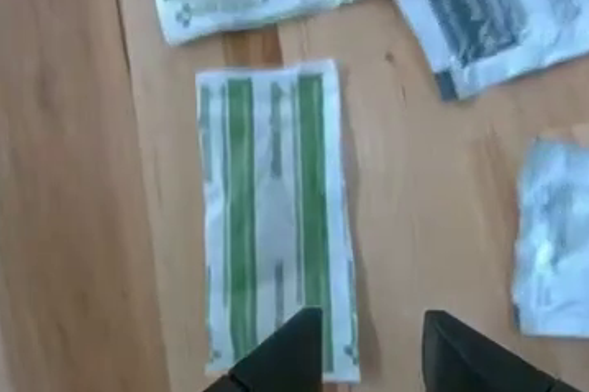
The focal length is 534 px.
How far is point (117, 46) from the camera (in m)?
0.15
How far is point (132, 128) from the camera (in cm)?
15.2
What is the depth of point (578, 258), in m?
0.14
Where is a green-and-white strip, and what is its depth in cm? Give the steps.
Position in the image: (269, 212)
Edge pixels: (205, 227), (349, 221)
Size in the image = sqrt((349 - 205)^2 + (227 - 221)^2) = 144 px
True size: about 4.0 cm
Distance from the camera = focal length * true size / size in the image = 534 * 4.0 / 144 = 14.8 cm
